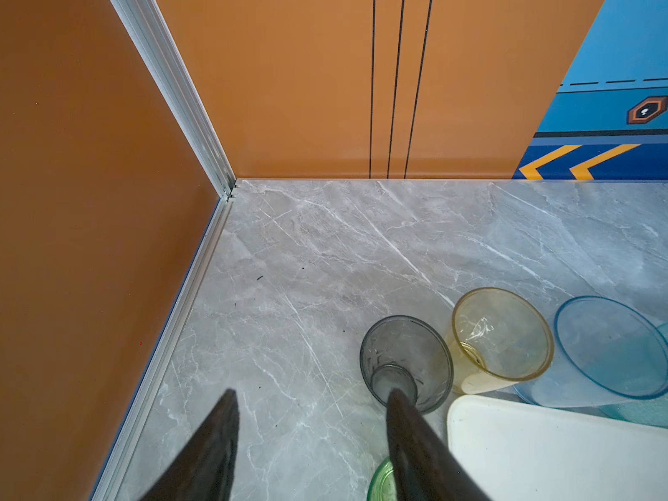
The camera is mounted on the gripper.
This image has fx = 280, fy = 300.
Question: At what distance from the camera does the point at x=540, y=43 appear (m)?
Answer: 0.405

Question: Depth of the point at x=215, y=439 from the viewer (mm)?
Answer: 71

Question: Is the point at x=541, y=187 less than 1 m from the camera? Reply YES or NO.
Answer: YES

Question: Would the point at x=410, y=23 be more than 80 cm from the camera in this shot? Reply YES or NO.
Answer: NO

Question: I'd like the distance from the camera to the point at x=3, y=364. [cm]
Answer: 27.1

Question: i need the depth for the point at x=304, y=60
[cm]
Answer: 44.7

